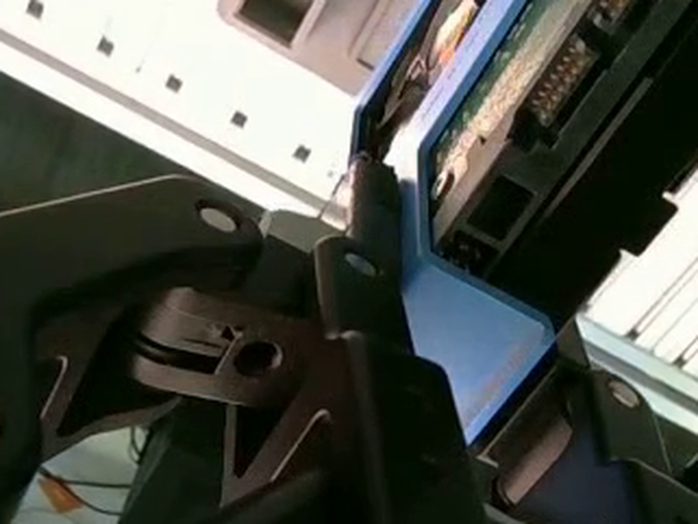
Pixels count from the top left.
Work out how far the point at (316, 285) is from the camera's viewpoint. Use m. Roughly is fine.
0.12 m.
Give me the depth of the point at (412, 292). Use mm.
133 mm.
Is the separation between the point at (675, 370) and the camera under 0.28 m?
No.
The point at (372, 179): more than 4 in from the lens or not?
Yes.
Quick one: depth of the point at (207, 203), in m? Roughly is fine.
0.12 m.
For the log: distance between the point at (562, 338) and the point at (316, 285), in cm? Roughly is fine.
5 cm.
